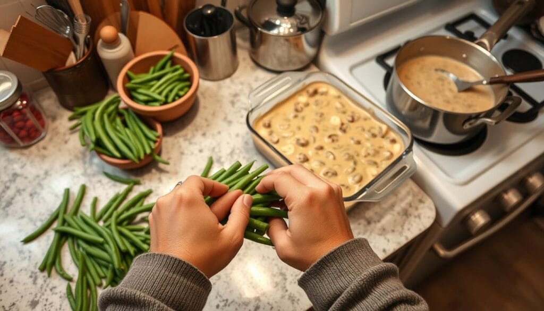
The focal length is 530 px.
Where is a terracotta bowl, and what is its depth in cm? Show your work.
Location: (144, 68)
Endpoints: (119, 75), (195, 95)
Size in pixels = √((195 - 119)² + (95 - 75)²) = 79 px
Actual size ≈ 15.6 cm
Depth = focal length · actual size / size in pixels = 530 · 15.6 / 79 = 104.7 cm
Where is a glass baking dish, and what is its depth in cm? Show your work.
Location: (298, 83)
Endpoints: (255, 88), (412, 173)
Size in pixels = √((412 - 255)² + (173 - 88)²) = 179 px
Actual size ≈ 35.0 cm
Depth = focal length · actual size / size in pixels = 530 · 35.0 / 179 = 103.6 cm
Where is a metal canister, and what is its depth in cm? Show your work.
Location: (212, 41)
Endpoints: (204, 5), (220, 79)
Size in pixels = √((220 - 204)² + (79 - 5)²) = 76 px
Actual size ≈ 15.8 cm
Depth = focal length · actual size / size in pixels = 530 · 15.8 / 76 = 110.2 cm
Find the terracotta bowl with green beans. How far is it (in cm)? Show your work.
Location: (159, 84)
Endpoints: (117, 85), (197, 83)
Size in pixels = √((197 - 117)² + (85 - 83)²) = 80 px
Actual size ≈ 16.1 cm
Depth = focal length · actual size / size in pixels = 530 · 16.1 / 80 = 106.7 cm
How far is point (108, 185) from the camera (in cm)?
102.4
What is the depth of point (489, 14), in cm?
129.1
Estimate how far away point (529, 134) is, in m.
1.072
